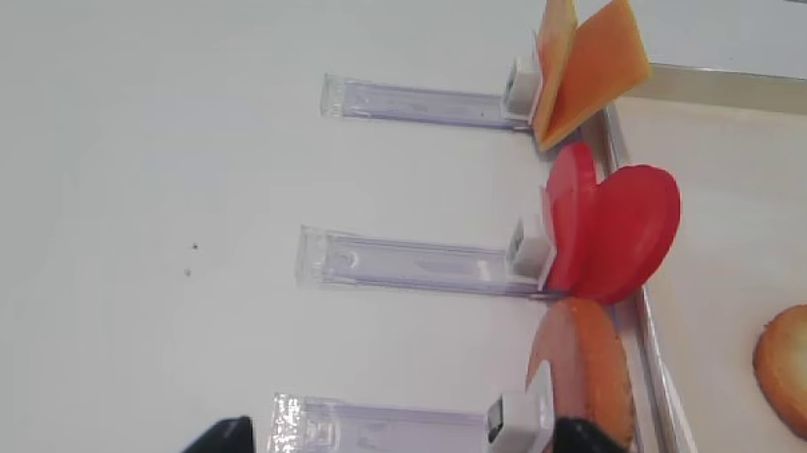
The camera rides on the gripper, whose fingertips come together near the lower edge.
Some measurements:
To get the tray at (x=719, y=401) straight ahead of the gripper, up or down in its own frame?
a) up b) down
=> b) down
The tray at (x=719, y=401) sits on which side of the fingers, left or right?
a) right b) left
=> a) right
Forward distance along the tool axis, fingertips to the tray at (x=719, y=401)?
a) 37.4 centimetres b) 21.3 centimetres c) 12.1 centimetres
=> b) 21.3 centimetres
